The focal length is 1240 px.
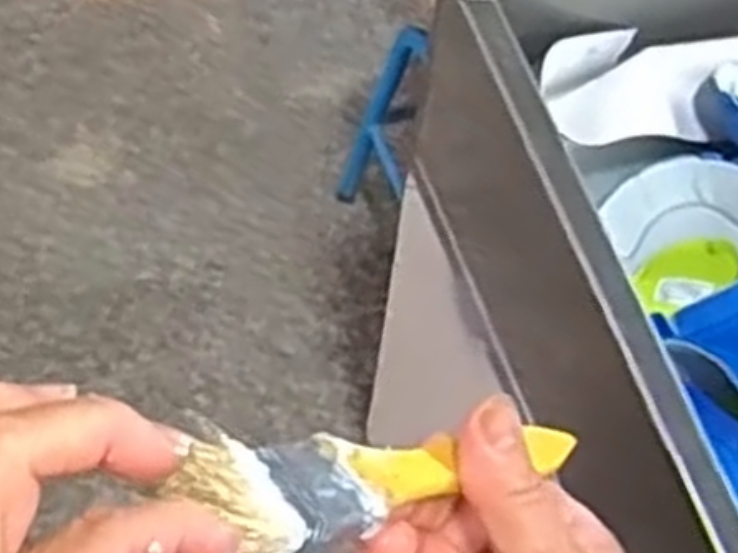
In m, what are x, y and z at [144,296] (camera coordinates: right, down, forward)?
(-0.296, 0.026, 1.635)

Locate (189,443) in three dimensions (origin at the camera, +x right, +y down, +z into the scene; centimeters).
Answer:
(-4.6, 4.3, 31.9)

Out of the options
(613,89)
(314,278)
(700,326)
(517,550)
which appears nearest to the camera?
(517,550)

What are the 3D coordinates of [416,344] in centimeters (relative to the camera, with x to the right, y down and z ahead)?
(3.9, 5.5, 100.1)

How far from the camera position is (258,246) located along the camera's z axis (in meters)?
1.684

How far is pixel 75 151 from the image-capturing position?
1764 millimetres

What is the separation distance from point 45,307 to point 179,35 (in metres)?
0.487

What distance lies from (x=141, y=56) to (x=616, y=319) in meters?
1.363

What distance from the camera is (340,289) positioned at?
1.667 meters

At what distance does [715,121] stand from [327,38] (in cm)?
106.7

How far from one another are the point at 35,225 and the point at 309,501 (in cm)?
142.4

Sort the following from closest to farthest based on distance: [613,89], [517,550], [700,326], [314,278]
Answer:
[517,550] → [700,326] → [613,89] → [314,278]

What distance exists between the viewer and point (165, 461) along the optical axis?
312 millimetres

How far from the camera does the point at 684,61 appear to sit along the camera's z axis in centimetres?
88.5

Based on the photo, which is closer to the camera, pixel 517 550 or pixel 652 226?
pixel 517 550

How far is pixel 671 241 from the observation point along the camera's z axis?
0.847m

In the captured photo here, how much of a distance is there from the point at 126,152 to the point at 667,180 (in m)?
1.088

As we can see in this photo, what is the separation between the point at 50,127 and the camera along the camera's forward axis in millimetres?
1779

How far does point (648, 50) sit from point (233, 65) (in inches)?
37.52

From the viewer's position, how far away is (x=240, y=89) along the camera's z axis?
1.753m

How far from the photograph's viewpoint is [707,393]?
2.307 ft

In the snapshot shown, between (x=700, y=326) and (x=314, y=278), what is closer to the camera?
(x=700, y=326)

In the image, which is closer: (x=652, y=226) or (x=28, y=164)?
(x=652, y=226)
